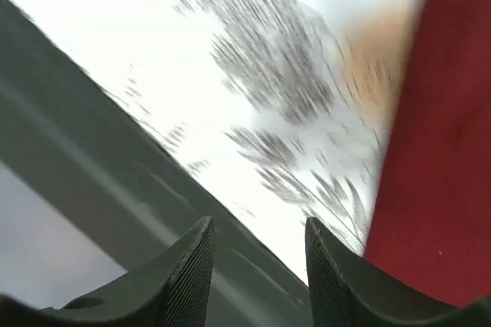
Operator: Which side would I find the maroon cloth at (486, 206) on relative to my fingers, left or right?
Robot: right
